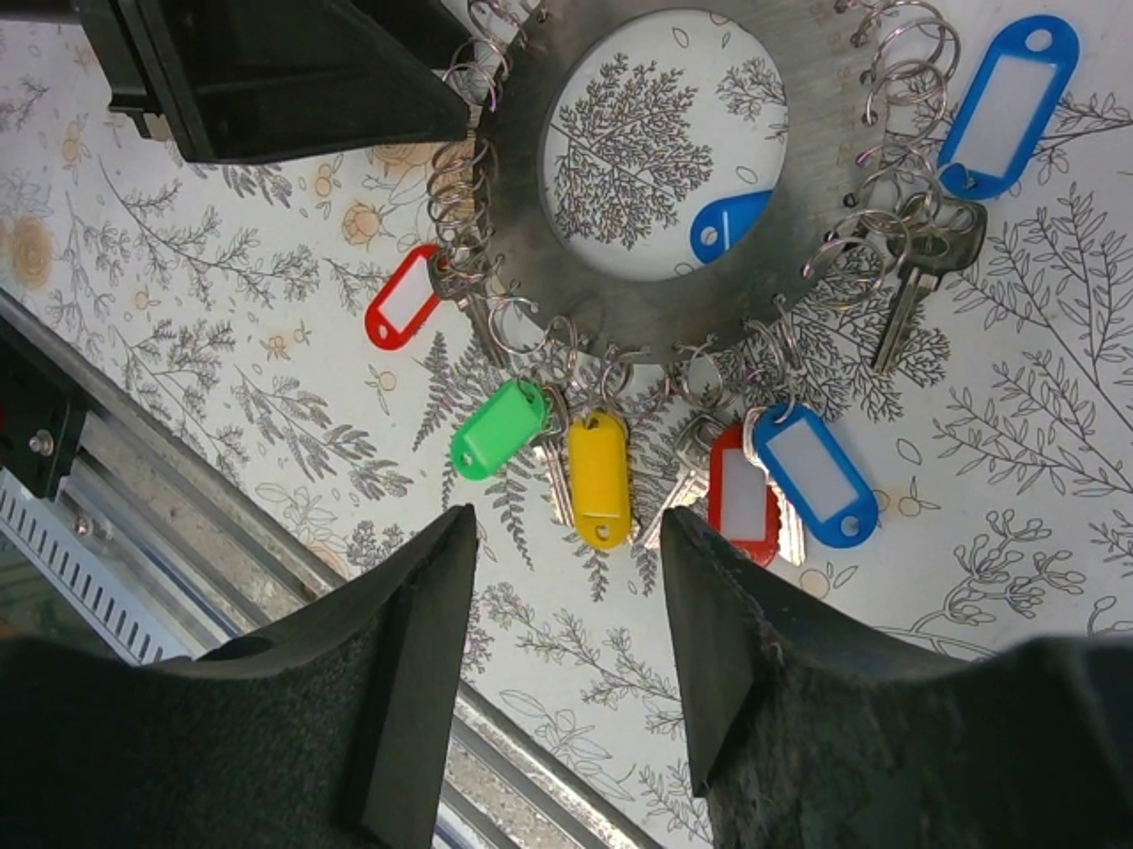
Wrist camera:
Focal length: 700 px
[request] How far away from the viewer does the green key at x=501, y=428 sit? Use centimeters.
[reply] 25.9
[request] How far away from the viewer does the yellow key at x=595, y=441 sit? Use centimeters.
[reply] 24.2
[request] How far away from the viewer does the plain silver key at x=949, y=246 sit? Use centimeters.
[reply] 19.7
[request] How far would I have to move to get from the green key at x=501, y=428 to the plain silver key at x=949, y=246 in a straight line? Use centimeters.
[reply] 15.7
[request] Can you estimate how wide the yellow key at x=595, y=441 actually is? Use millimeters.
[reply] 21
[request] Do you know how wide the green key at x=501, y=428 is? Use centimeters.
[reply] 2.1
